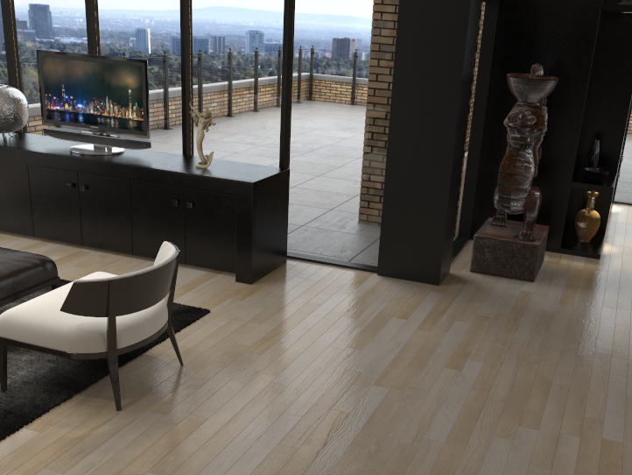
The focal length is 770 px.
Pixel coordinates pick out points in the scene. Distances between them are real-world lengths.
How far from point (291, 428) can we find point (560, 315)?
8.20ft

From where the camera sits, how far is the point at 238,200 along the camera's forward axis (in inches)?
215

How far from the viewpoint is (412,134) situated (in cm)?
559

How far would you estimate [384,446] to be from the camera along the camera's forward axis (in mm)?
3503

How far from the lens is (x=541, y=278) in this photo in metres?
6.08

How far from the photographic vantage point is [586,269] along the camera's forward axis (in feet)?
20.9

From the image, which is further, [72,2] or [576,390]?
[72,2]

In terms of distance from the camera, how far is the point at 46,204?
245 inches

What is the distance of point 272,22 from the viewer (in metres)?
5.91

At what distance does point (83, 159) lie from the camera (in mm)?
5878

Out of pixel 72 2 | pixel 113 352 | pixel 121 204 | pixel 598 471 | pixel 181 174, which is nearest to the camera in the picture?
pixel 598 471

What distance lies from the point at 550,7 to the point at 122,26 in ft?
11.2

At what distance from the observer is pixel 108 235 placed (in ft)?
19.9

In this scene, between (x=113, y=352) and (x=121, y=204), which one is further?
(x=121, y=204)

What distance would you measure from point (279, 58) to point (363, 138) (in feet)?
2.85

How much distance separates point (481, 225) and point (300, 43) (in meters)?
2.37

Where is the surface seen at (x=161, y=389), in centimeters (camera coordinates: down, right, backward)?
(78, -80, -396)

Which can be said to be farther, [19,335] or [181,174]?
[181,174]

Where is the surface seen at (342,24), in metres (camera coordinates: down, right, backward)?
(-1.51, 0.20, -5.71)

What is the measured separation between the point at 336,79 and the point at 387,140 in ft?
1.90

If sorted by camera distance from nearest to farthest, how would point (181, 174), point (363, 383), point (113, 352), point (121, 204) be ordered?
point (113, 352) < point (363, 383) < point (181, 174) < point (121, 204)

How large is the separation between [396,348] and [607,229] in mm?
4070

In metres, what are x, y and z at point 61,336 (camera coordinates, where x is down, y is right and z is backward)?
(0.47, -1.19, -3.64)
